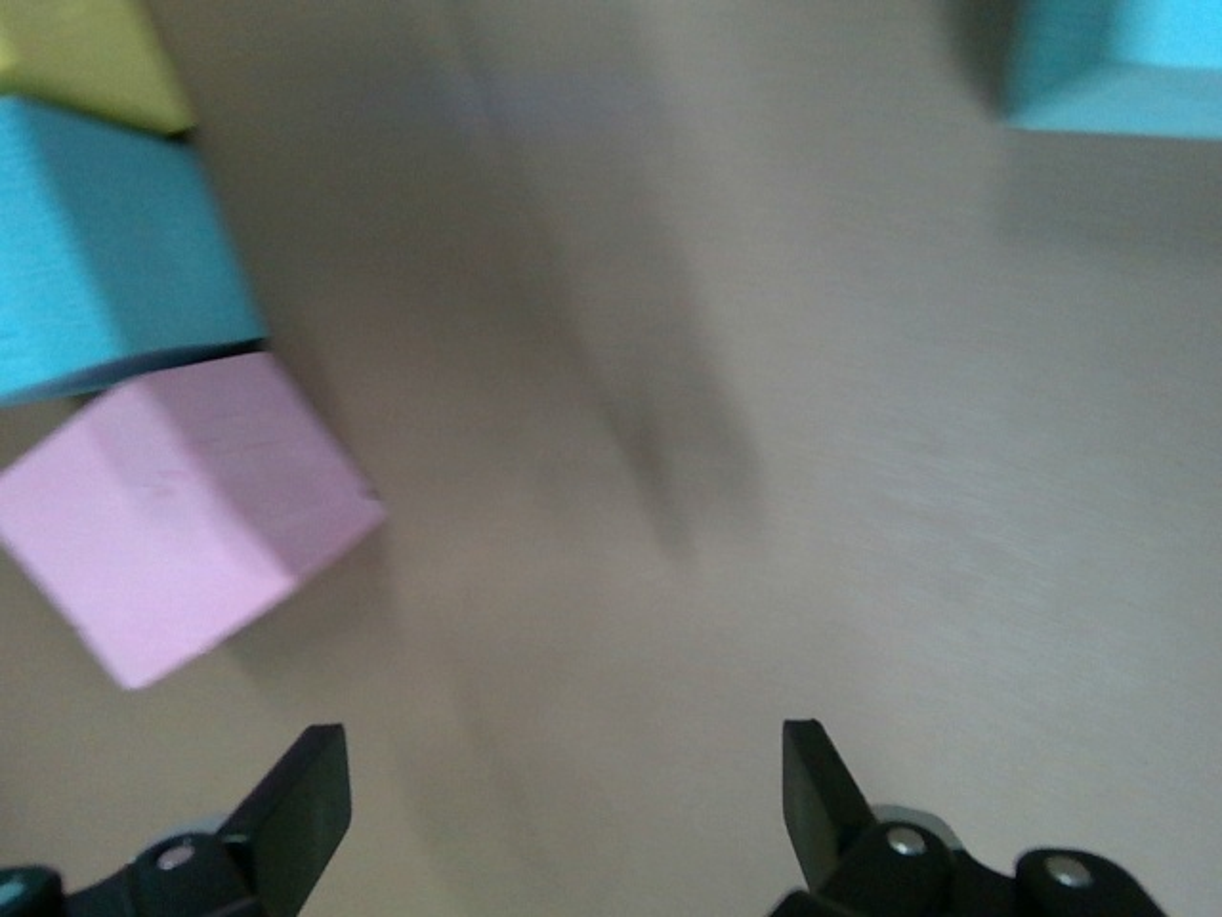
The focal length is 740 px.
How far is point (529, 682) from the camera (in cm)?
24.6
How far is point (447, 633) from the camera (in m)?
0.246
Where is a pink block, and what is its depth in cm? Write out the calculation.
Pixel: (197, 491)
Opposite edges: (98, 397), (261, 614)
Size in the image = sqrt((261 - 98)^2 + (614 - 397)^2) = 271 px
Actual size: about 6.6 cm
Distance from the camera = focal length * actual size / size in the image = 740 * 6.6 / 271 = 18.0 cm
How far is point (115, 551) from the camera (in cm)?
18.6
